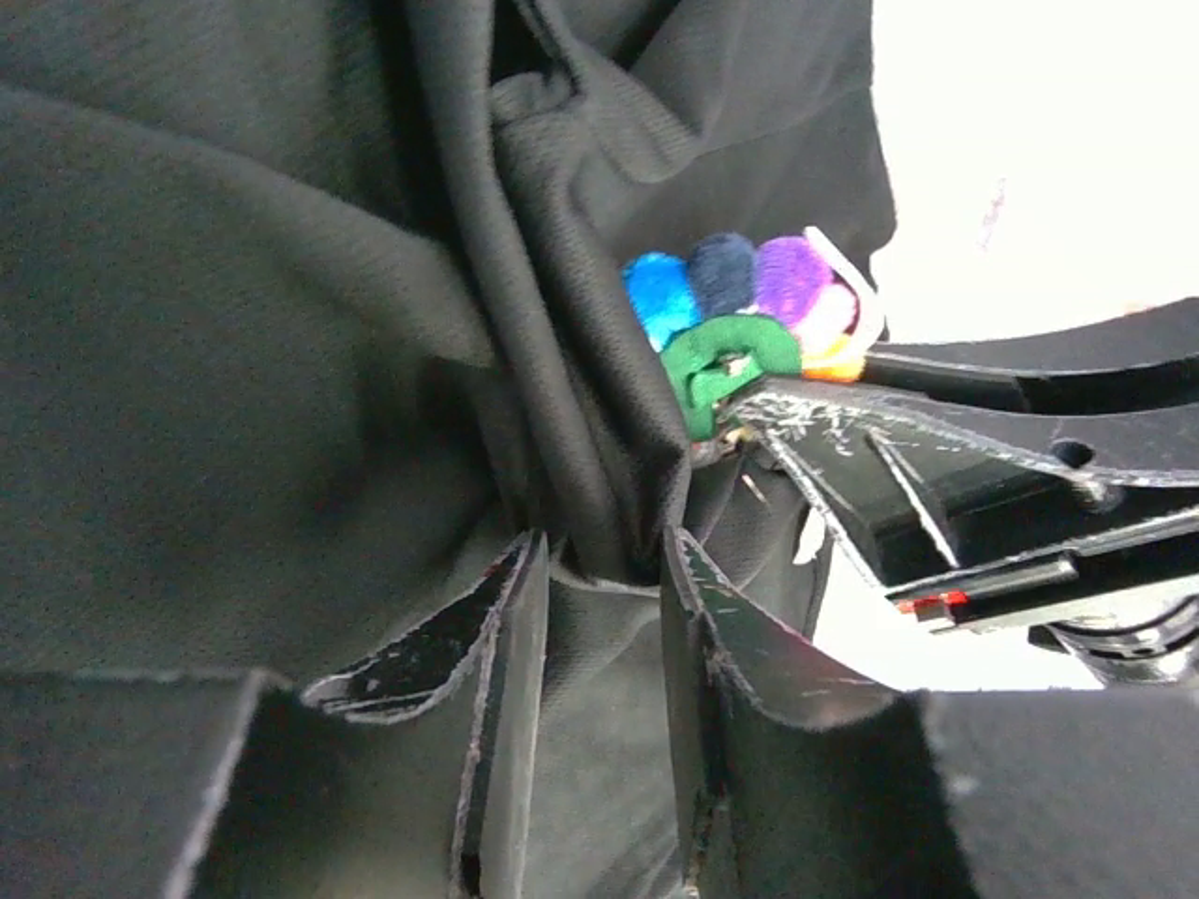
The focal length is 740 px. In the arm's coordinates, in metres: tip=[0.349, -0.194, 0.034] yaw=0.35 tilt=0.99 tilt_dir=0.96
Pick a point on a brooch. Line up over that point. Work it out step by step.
Brooch: pixel (750, 319)
Where the gripper would land: (597, 542)
Error right in the picture: about 0.048 m
Error up in the picture: about 0.039 m
Picture right, in the arm's axes = (cos(yaw), sin(yaw)) = (cos(0.35), sin(0.35)) = (0.939, 0.343)
Picture up, in the arm's axes = (-sin(yaw), cos(yaw)) = (-0.343, 0.939)
Move = error right * picture right + error up * picture up = 0.048 * (0.939, 0.343) + 0.039 * (-0.343, 0.939) = (0.032, 0.053) m
New position = tip + move = (0.349, -0.194) + (0.032, 0.053) = (0.381, -0.141) m
Length of the move = sqrt(0.032^2 + 0.053^2) = 0.062 m
Lined up to begin with (within 0.02 m)? 0.062 >= 0.02, so no
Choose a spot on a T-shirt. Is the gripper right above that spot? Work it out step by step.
T-shirt: pixel (263, 375)
Where the gripper would land: (597, 542)
Error right in the picture: about -0.053 m
Error up in the picture: about 0.044 m
Picture right, in the arm's axes = (cos(yaw), sin(yaw)) = (cos(0.35), sin(0.35)) = (0.939, 0.343)
Picture up, in the arm's axes = (-sin(yaw), cos(yaw)) = (-0.343, 0.939)
Move = error right * picture right + error up * picture up = -0.053 * (0.939, 0.343) + 0.044 * (-0.343, 0.939) = (-0.065, 0.023) m
New position = tip + move = (0.349, -0.194) + (-0.065, 0.023) = (0.284, -0.171) m
Length of the move = sqrt((-0.065)^2 + 0.023^2) = 0.069 m
Lined up (within 0.02 m)? 0.069 >= 0.02, so no
